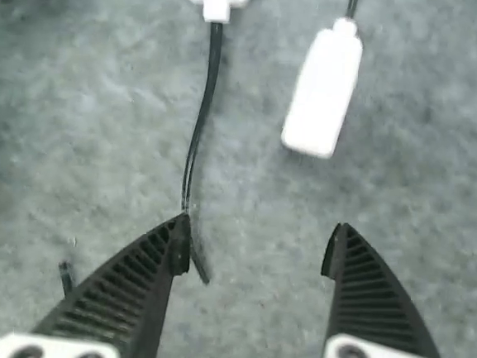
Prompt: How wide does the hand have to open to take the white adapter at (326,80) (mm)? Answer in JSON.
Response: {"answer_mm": 24}

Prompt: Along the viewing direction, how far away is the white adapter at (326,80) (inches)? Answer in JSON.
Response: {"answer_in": 6.2}

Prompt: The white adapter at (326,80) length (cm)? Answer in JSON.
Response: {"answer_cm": 6.2}

